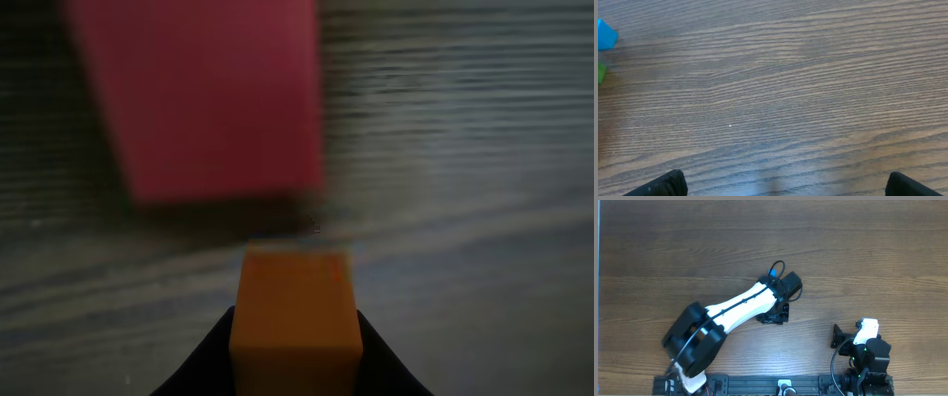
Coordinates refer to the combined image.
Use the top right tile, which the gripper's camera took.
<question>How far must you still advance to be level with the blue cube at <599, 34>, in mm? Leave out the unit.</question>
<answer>216</answer>
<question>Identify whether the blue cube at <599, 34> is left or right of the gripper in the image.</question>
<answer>left</answer>
